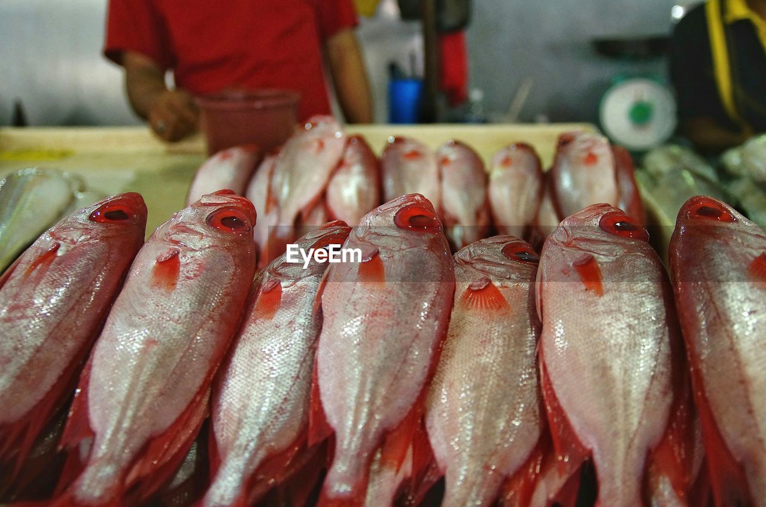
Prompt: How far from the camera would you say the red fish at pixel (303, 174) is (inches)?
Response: 40 inches

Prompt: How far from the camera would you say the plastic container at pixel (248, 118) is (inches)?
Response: 46 inches

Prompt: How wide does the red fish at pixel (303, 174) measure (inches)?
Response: 3 inches

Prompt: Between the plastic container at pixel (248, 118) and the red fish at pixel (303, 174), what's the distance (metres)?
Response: 0.21 metres

